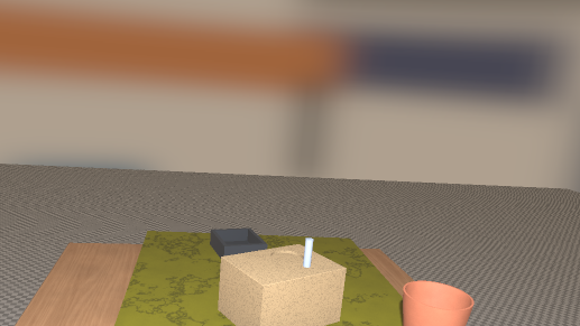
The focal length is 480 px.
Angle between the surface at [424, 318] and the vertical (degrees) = 8
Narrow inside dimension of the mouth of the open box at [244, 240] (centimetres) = 6.2
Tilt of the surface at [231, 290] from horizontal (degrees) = 90
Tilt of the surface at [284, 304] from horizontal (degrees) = 90
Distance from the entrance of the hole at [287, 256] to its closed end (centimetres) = 0.4
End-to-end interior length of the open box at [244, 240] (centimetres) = 7.5
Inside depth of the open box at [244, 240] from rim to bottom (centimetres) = 2.2
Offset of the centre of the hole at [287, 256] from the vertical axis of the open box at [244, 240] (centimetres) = 20.9
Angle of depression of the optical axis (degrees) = 10
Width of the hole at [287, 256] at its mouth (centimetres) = 4.3
